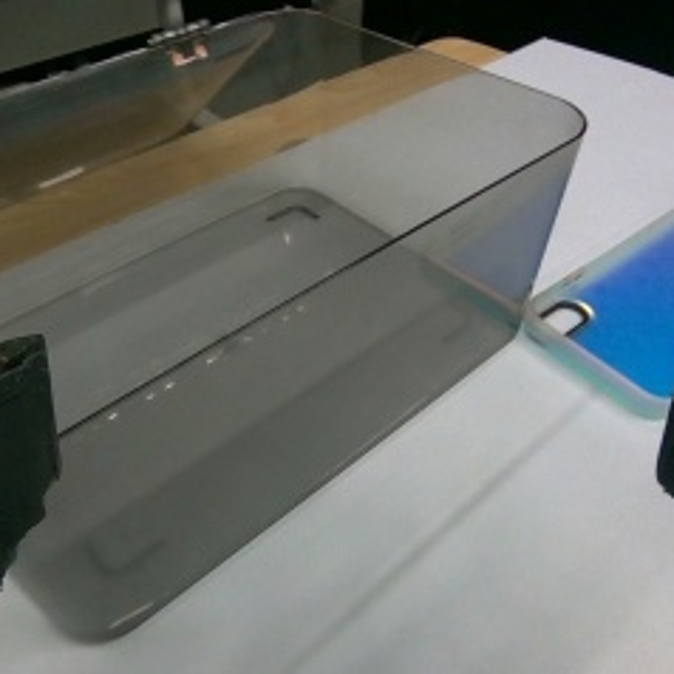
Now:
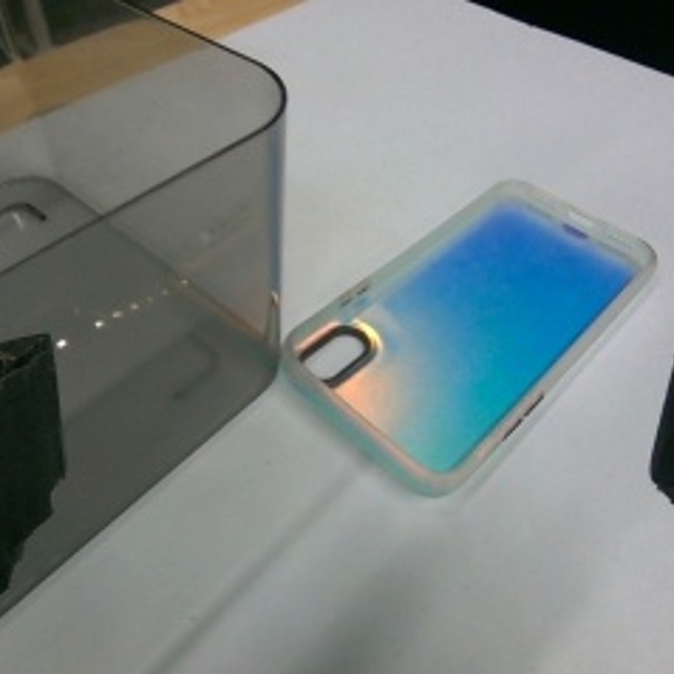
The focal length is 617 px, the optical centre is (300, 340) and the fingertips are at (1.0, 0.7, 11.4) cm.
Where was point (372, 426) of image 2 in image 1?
[603, 366]
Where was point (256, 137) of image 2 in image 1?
[555, 152]
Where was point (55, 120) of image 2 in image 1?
[319, 145]
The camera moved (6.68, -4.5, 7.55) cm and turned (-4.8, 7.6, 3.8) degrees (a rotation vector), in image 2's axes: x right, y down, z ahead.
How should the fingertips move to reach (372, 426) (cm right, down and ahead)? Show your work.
In image 1: (603, 366)
Lens distortion: small
Without the rotation = (603, 366) rotated by (4.8, -7.6, -3.8) degrees = (507, 298)
Disparity in x = 507 - 372 = 135 px
Pixels from centre = 507 - 300 = 207 px
Depth = (focal length × move right - pixels from centre × move ahead) / disparity = (617 × 6.68 - 207 × 7.55) / 135 = (4121.56 - 1562.85) / 135 = 2558.71 / 135 = 19.0 cm
Right of the camera = (x - centre x) × depth / focal length = (372 - 300) × 19.0 / 617 = 2.2 cm
Down from the camera = (y - centre y) × depth / focal length = (426 - 340) × 19.0 / 617 = 2.6 cm
Offset = (right, down, depth) - fingertips = (2.2, 2.6, 19.0) - (1.0, 0.7, 11.4) = (1.2, 1.9, 7.6) cm
Between the fingers? no
